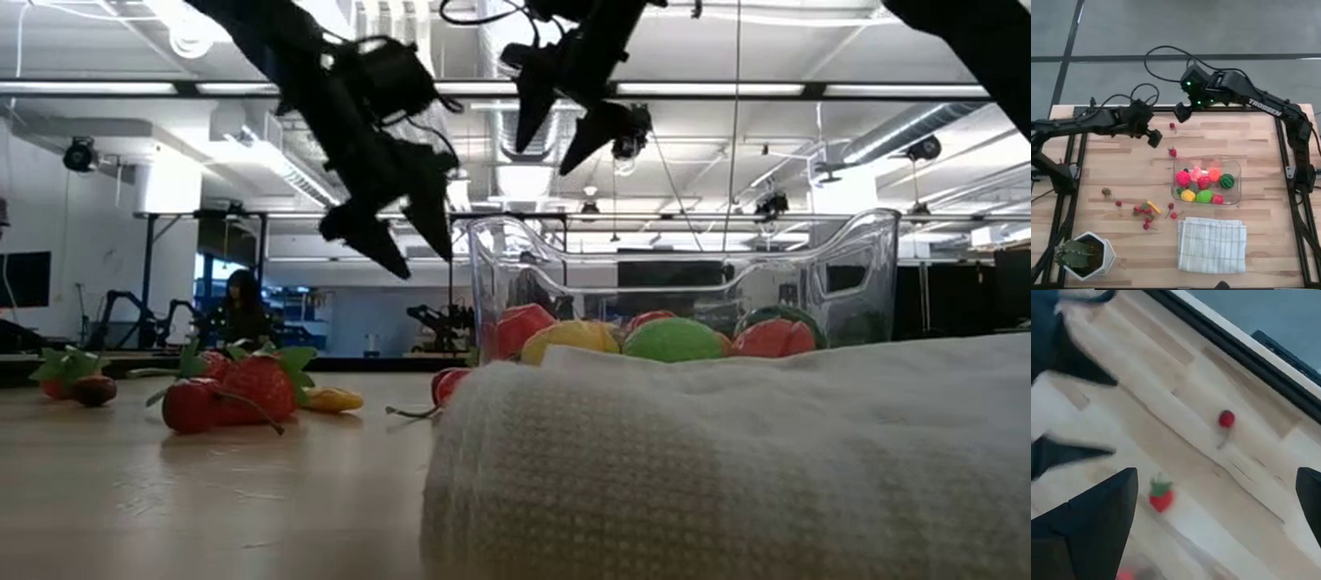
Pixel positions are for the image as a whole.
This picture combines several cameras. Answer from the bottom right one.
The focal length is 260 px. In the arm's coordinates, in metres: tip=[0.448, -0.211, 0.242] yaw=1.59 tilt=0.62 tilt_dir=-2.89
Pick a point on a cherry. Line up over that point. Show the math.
Cherry: pixel (1226, 418)
Spot straight below the gripper: (1238, 492)
Offset right in the picture ≈ -0.013 m
Offset up in the picture ≈ 0.096 m
Picture right, in the arm's axes = (cos(yaw), sin(yaw)) = (cos(1.59), sin(1.59)) = (-0.019, 1.000)
Picture up, in the arm's axes = (-sin(yaw), cos(yaw)) = (-1.000, -0.019)
Move = offset right × picture right + offset up × picture up = -0.013 × (-0.019, 1.000) + 0.096 × (-1.000, -0.019) = (-0.096, -0.015) m
New position = tip + move = (0.448, -0.211) + (-0.096, -0.015) = (0.352, -0.226) m
Distance to move = √((-0.096)² + (-0.015)²) = 0.097 m
Already lined up (within 0.02 m)? 0.097 ≥ 0.02, so no
